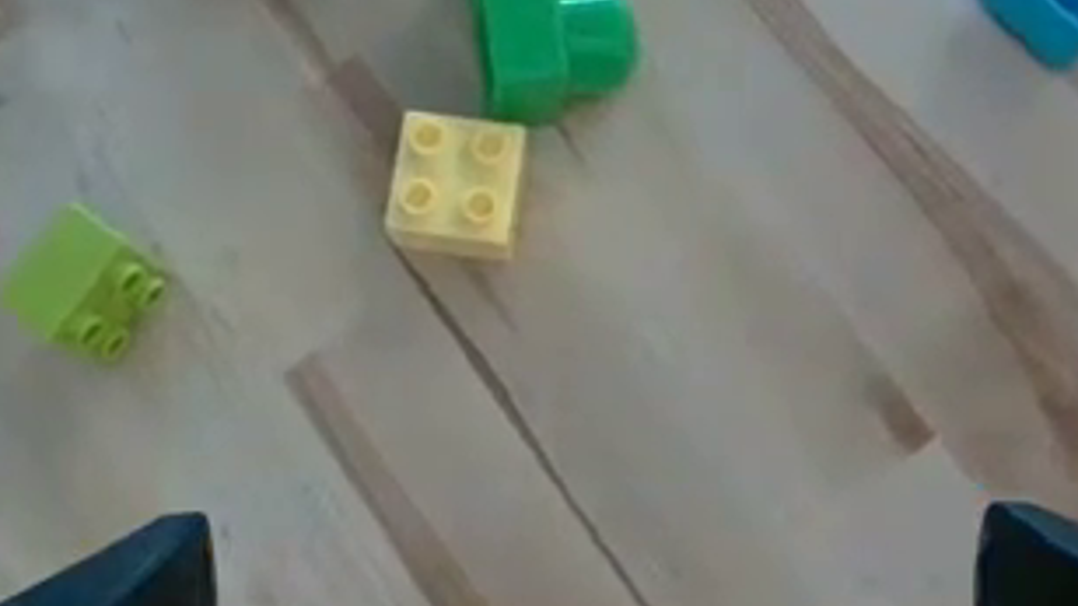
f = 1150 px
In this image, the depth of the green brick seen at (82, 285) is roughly 0.279 meters.
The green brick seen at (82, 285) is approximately 0.032 meters in width.
